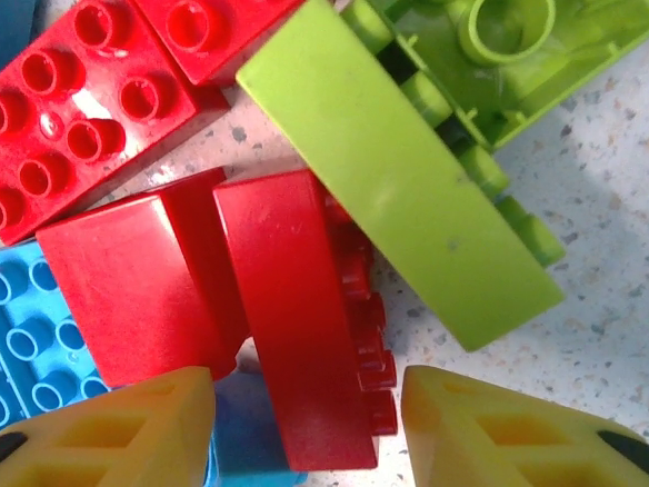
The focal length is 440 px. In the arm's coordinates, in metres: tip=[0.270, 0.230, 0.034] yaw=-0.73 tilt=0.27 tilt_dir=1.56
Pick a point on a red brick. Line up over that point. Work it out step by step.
Red brick: pixel (305, 320)
Going straight down, the gripper lands at: (307, 386)
Gap right in the image ≈ 0.000 m
Gap up in the image ≈ 0.019 m
Image right, in the arm's axes = (cos(yaw), sin(yaw)) = (cos(-0.73), sin(-0.73)) = (0.745, -0.667)
Image up, in the arm's axes = (-sin(yaw), cos(yaw)) = (0.667, 0.745)
Move = gap right × image right + gap up × image up = 0.000 × (0.745, -0.667) + 0.019 × (0.667, 0.745) = (0.013, 0.014) m
Goal = tip + move = (0.270, 0.230) + (0.013, 0.014) = (0.283, 0.244) m
Length of the move = √(0.013² + 0.014²) = 0.019 m
Lined up already (within 0.02 m)? 0.019 < 0.02, so yes
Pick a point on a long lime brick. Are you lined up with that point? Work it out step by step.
Long lime brick: pixel (399, 176)
Going straight down, the gripper lands at: (307, 386)
Gap right in the image ≈ 0.017 m
Gap up in the image ≈ 0.047 m
Image right, in the arm's axes = (cos(yaw), sin(yaw)) = (cos(-0.73), sin(-0.73)) = (0.745, -0.667)
Image up, in the arm's axes = (-sin(yaw), cos(yaw)) = (0.667, 0.745)
Move = gap right × image right + gap up × image up = 0.017 × (0.745, -0.667) + 0.047 × (0.667, 0.745) = (0.044, 0.024) m
Goal = tip + move = (0.270, 0.230) + (0.044, 0.024) = (0.314, 0.254) m
Length of the move = √(0.044² + 0.024²) = 0.050 m
Lined up (within 0.02 m)? 0.050 ≥ 0.02, so no
